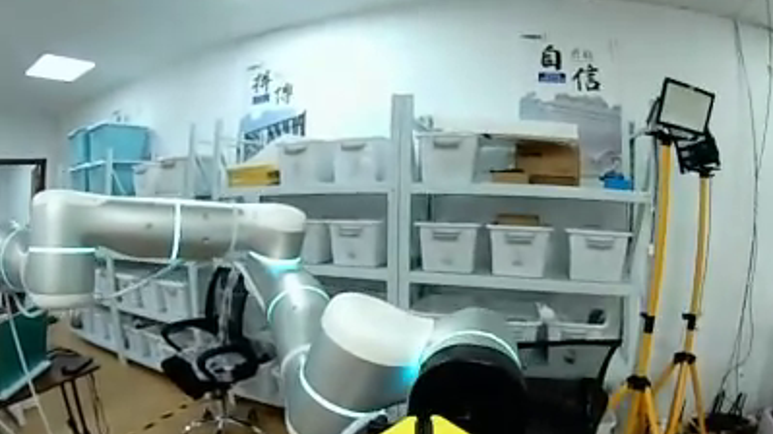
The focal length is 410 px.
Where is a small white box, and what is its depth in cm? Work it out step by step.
Position in the image: (520, 247)
Opposite edges: (491, 249), (547, 253)
Span in the image = √((547 − 491)² + (253 − 249)²) = 56 px
Real span ≈ 25.3 cm
Distance = focal length × real span ÷ span in the image = 410 × 25.3 ÷ 56 = 185.2 cm
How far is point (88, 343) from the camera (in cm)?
299.4
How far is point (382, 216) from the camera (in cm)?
236.0
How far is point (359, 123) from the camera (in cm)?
242.7
